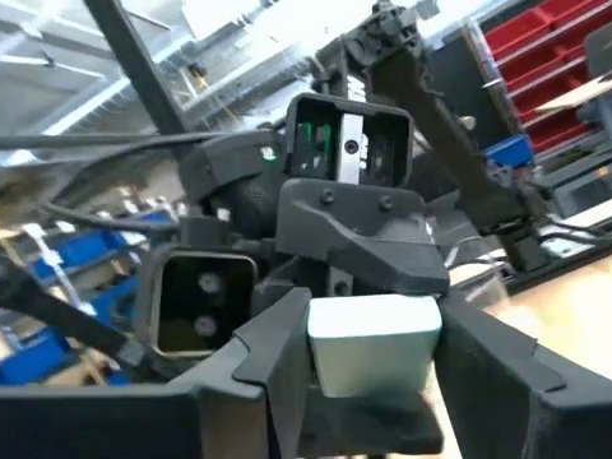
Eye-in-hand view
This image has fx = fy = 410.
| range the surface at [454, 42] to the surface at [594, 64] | 113 cm. |
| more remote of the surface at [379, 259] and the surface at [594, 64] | The surface at [594, 64]. |
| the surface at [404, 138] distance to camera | 18 cm. |
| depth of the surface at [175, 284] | 18 cm. |
